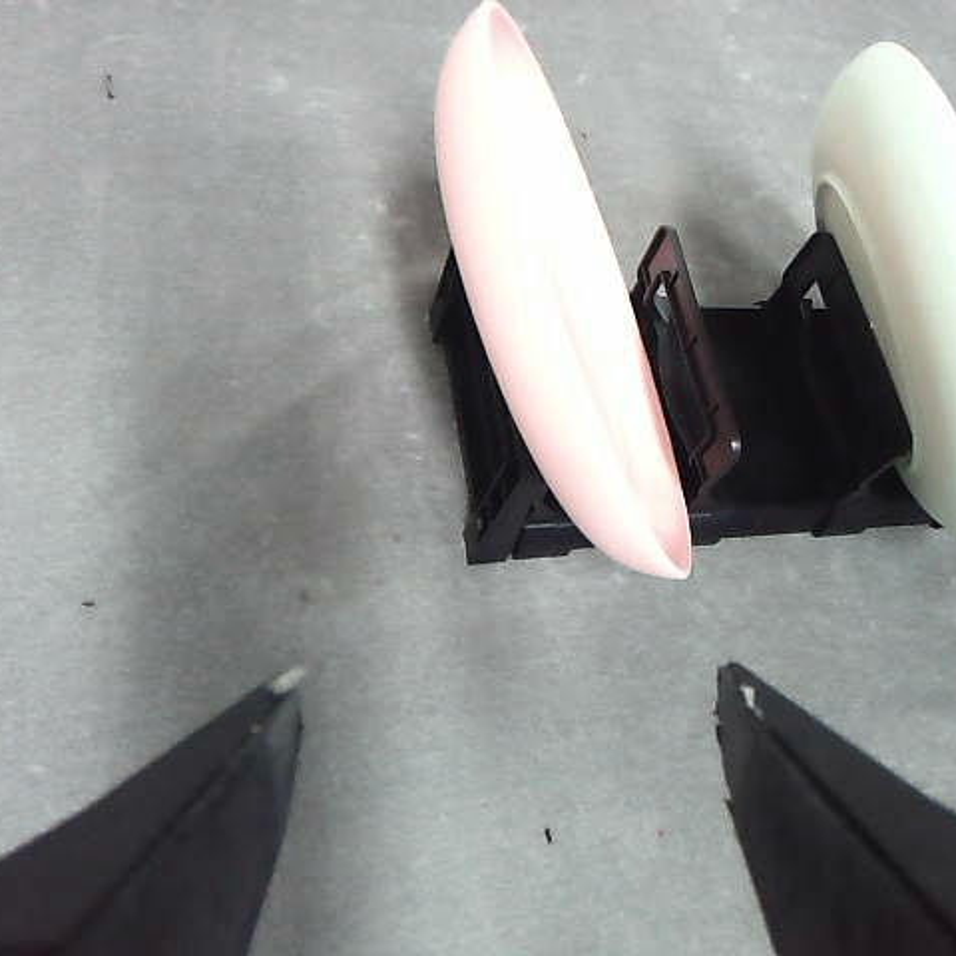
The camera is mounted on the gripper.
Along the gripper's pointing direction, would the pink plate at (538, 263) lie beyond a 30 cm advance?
no
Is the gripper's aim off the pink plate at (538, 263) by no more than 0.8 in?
no
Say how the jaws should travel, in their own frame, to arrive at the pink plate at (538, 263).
right by 0.6 cm; up by 4.1 cm; forward by 13.3 cm
